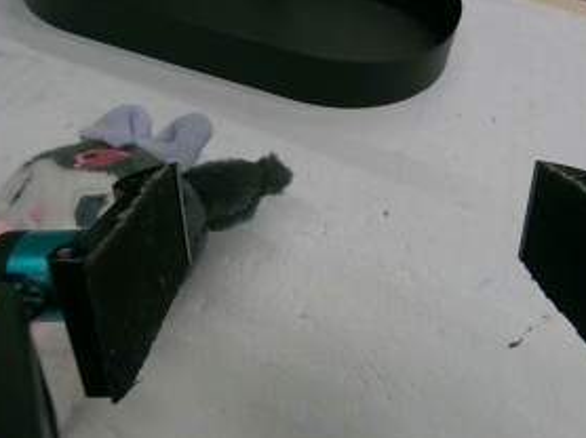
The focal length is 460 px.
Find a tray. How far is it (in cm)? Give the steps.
Position in the image: (329, 34)
Opposite edges: (81, 34), (454, 34)
Size in the image = 454 - 81 = 373 px
Real size ≈ 22.8 cm
Distance = focal length * real size / size in the image = 460 * 22.8 / 373 = 28.1 cm
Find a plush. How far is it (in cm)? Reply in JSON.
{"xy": [55, 194], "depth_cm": 13.6}
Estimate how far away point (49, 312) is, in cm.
7.6
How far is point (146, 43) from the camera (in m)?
0.261
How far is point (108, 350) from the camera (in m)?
0.073
